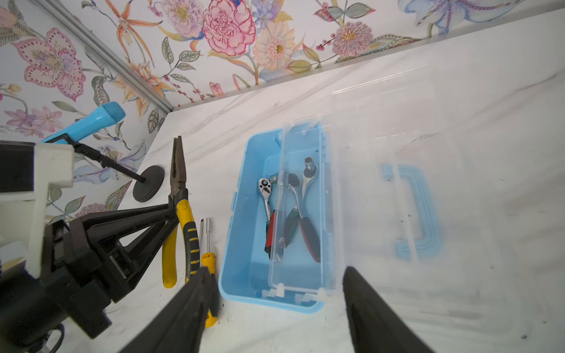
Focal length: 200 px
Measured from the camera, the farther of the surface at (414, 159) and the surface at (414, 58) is the surface at (414, 58).
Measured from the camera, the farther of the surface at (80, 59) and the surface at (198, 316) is the surface at (80, 59).
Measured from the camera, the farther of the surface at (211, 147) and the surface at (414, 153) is the surface at (211, 147).
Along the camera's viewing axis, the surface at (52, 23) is 0.554 m out.
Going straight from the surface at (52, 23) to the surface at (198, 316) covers 0.877 m.
